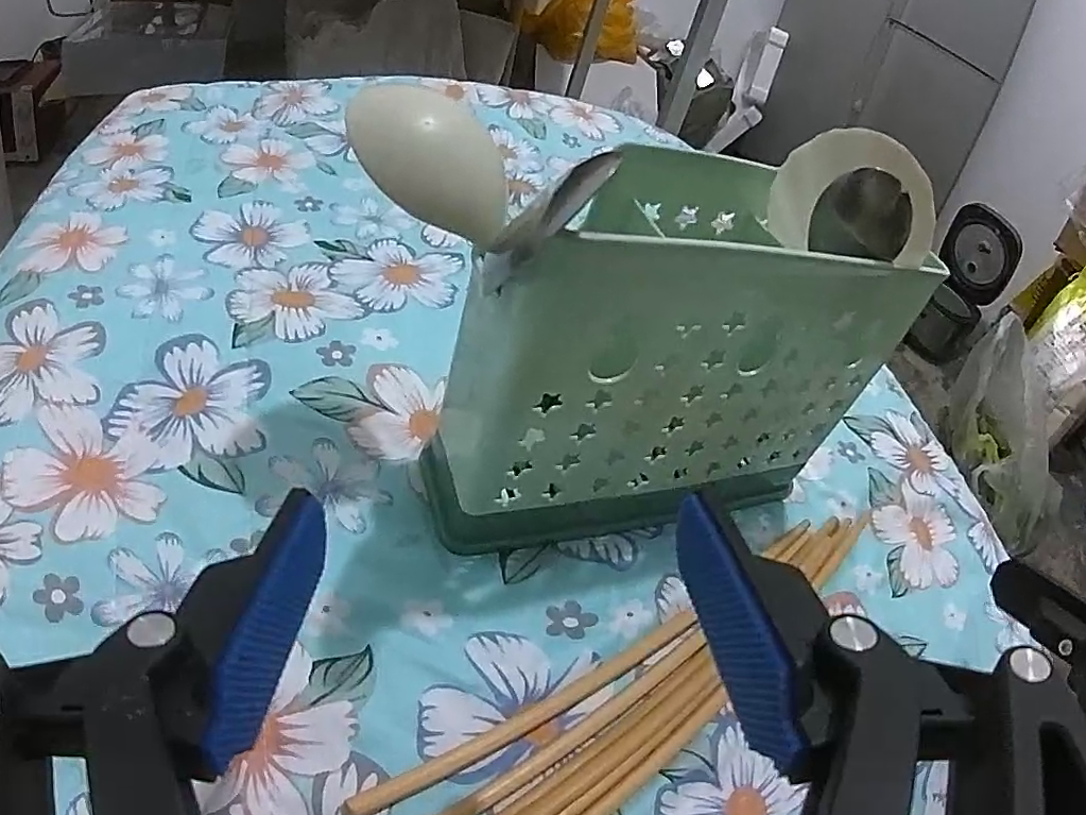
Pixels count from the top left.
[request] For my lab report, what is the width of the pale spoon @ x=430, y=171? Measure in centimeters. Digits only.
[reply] 5.7
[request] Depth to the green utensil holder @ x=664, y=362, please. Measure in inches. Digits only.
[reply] 7.9
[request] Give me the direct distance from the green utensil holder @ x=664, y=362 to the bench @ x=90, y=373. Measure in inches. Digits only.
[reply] 9.3
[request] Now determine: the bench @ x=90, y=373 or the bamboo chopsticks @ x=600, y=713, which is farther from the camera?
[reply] bench
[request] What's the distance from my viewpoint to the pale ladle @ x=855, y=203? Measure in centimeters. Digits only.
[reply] 19.5
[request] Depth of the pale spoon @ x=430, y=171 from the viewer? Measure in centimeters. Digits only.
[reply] 18.7
